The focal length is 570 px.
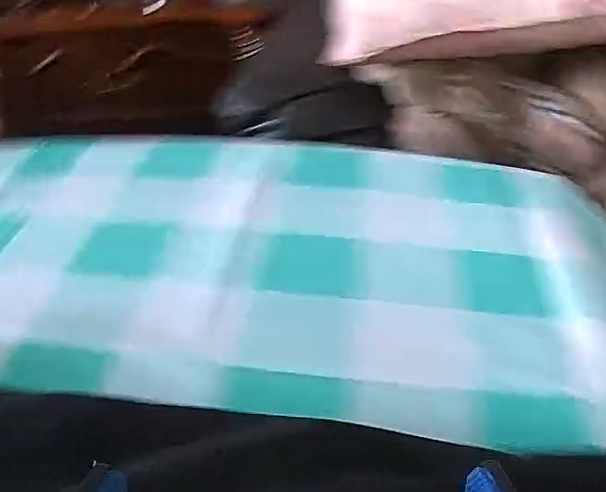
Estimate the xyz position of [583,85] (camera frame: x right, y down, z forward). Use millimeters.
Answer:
(324, -197, 589)

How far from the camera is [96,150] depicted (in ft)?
1.471

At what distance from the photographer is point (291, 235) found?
1.139 feet

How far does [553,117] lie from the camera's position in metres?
0.577

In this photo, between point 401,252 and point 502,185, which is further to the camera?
point 502,185

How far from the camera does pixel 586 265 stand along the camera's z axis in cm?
33.3

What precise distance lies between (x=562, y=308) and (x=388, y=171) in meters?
0.171

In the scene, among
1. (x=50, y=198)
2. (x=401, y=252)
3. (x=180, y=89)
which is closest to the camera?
(x=401, y=252)

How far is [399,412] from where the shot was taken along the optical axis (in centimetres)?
24.0

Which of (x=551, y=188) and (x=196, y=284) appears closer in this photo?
(x=196, y=284)

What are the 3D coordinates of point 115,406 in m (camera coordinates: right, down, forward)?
(-0.071, 0.059, 0.199)

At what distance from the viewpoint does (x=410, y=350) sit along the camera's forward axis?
27.1 cm

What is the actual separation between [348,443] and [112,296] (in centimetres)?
17.0

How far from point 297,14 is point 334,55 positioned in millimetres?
379

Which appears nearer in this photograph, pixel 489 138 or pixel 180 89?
pixel 489 138

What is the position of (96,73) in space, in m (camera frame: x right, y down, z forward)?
(-0.382, -0.334, 0.986)

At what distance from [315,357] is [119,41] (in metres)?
0.887

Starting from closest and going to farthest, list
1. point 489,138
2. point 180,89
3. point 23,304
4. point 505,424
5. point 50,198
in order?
point 505,424
point 23,304
point 50,198
point 489,138
point 180,89

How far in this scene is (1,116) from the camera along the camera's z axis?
103.2 cm

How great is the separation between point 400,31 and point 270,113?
158 mm

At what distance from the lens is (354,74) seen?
2.023 feet

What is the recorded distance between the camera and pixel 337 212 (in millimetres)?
369

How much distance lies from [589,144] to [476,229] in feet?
1.048
